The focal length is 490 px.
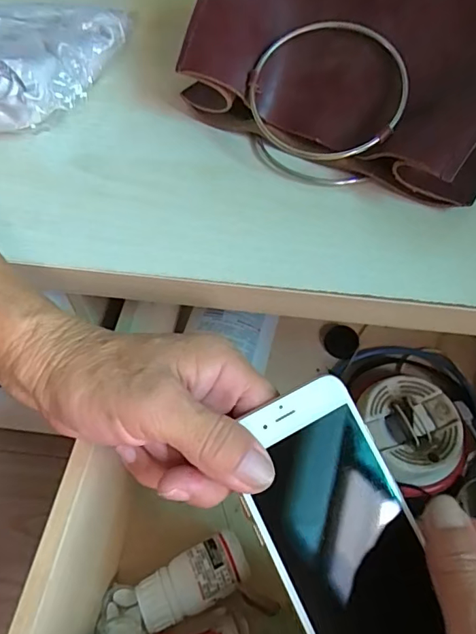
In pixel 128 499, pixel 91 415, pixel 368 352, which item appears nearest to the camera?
pixel 91 415

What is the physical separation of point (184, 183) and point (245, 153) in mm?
48

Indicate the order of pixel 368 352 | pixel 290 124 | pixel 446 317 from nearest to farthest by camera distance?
pixel 446 317 < pixel 290 124 < pixel 368 352

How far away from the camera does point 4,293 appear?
0.227 metres

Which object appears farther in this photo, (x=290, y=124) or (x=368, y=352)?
(x=368, y=352)

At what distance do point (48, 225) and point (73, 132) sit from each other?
0.089 meters

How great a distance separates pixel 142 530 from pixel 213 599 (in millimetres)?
76

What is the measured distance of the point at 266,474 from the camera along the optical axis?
212 millimetres

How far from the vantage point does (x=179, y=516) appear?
0.395m

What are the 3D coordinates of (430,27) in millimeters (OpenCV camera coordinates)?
(119, -180, 282)

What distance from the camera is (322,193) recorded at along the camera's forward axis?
0.980ft

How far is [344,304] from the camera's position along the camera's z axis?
0.855ft

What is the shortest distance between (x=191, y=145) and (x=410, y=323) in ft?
0.606

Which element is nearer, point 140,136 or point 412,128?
point 412,128

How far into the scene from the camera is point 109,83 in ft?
1.207

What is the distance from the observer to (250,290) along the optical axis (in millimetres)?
263

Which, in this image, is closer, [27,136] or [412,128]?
[412,128]

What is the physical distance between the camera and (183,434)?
0.661 feet

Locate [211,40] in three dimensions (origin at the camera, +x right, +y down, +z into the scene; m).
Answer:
(-0.017, -0.176, 0.297)

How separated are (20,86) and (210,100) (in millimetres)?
118

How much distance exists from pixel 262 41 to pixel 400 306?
0.191m

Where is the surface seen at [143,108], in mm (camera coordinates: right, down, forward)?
(-70, -155, 353)

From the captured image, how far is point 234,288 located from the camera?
0.263 metres
